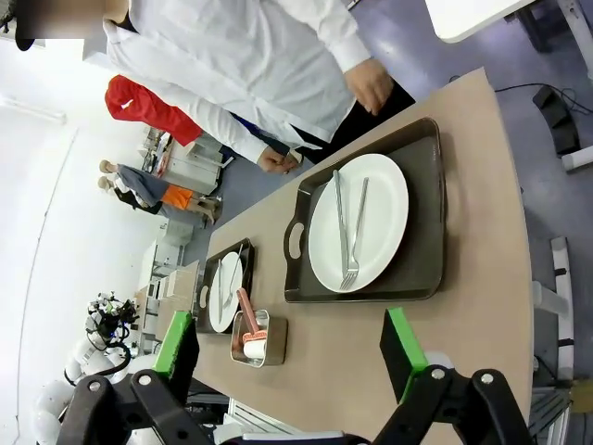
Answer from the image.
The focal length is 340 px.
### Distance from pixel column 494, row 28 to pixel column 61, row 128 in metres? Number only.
5.37

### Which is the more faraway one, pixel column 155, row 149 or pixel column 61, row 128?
pixel column 155, row 149

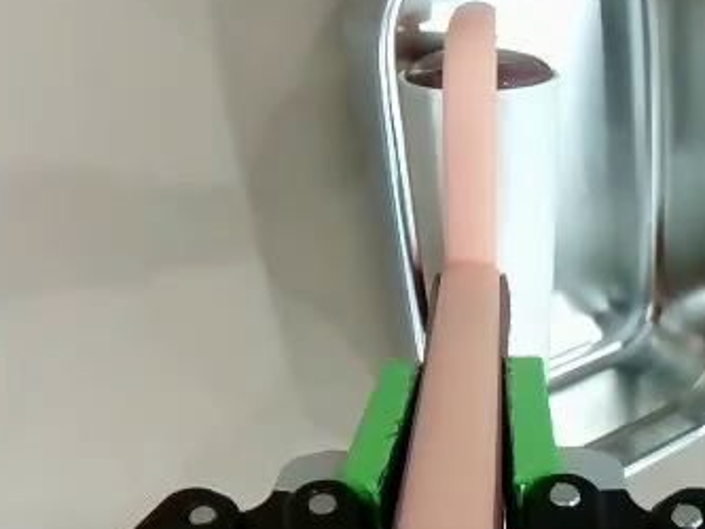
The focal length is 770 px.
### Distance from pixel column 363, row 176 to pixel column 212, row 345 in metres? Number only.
0.07

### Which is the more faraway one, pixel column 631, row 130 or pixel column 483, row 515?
pixel column 631, row 130

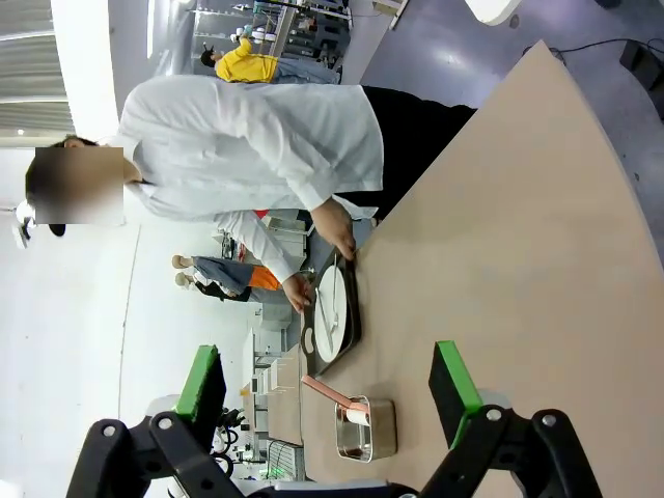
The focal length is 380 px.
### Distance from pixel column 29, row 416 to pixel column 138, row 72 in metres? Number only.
4.44

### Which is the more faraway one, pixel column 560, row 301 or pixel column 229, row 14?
pixel column 229, row 14

